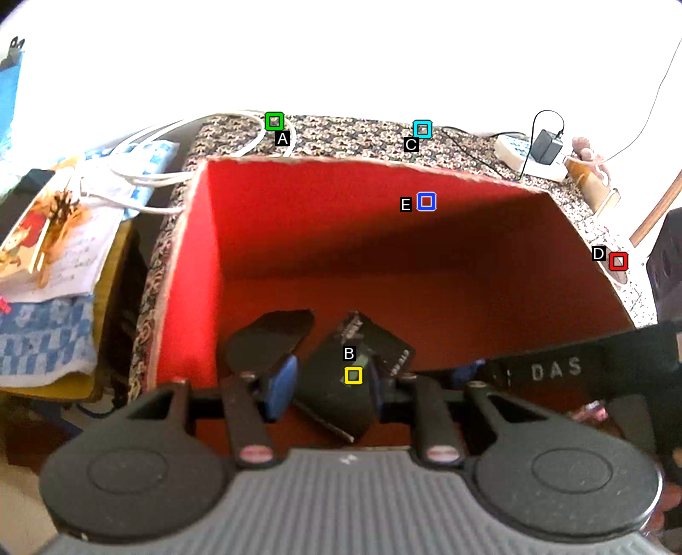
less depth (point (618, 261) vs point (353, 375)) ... point (353, 375)
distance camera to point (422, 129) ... 545mm
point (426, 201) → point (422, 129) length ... 396mm
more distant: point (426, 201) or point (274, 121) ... point (274, 121)
